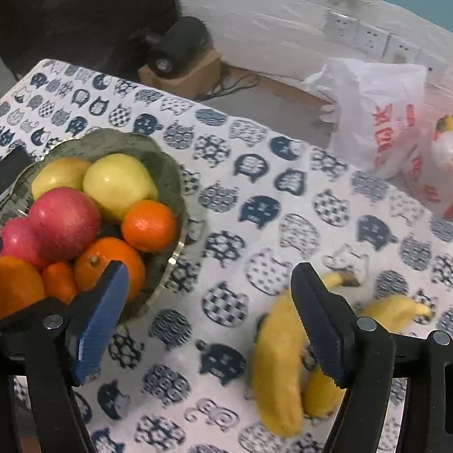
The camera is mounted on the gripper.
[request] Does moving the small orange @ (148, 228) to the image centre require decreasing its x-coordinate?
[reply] no
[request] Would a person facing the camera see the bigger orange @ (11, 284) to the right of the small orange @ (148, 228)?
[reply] yes
